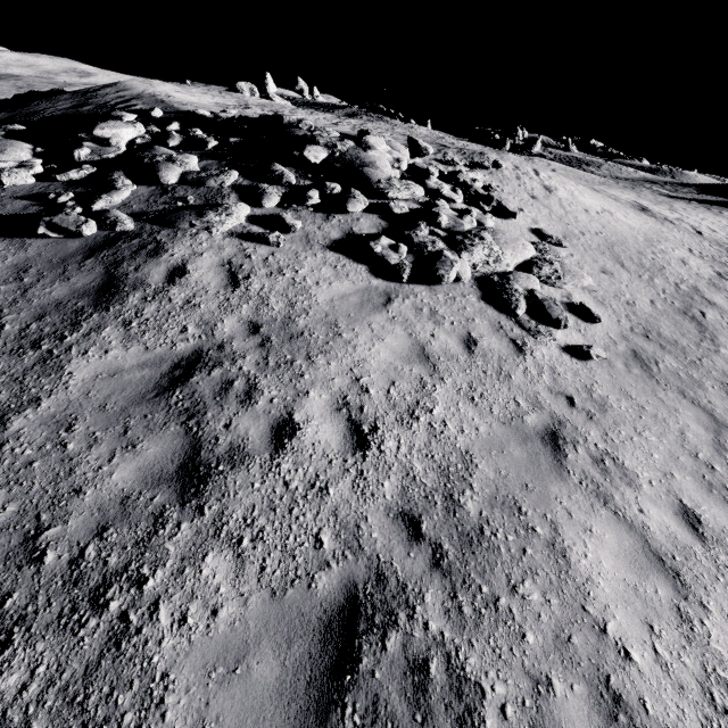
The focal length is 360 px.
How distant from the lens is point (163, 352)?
18.9ft

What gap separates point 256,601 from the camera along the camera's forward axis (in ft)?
11.6

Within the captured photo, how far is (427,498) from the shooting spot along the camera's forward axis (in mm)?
4652

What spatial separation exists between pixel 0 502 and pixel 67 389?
5.34 ft

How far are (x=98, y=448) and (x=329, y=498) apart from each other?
2.88 m

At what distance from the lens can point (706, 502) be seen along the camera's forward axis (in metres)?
5.42

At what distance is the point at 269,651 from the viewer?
128 inches

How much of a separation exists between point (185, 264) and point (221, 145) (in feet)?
22.2

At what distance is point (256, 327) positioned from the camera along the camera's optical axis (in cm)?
649

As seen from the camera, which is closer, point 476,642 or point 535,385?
point 476,642

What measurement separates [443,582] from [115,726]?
2.99m

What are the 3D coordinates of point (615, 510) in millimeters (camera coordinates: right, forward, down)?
(3445, 4977, 1998)

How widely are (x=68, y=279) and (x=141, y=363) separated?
2741 mm

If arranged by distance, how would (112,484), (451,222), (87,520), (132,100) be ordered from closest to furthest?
(87,520), (112,484), (451,222), (132,100)

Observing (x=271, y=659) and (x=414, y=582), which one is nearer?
(x=271, y=659)

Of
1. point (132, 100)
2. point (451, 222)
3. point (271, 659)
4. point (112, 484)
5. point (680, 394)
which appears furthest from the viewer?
point (132, 100)

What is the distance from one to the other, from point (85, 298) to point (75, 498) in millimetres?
3863

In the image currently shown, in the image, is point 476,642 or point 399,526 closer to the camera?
point 476,642

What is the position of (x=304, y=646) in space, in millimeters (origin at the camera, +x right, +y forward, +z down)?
(-542, 3303, 2565)

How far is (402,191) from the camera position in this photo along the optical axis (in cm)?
1050

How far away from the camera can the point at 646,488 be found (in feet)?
17.8

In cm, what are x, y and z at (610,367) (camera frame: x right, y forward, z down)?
(519, 767, 8)

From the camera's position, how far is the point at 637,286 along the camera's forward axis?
11.0 m
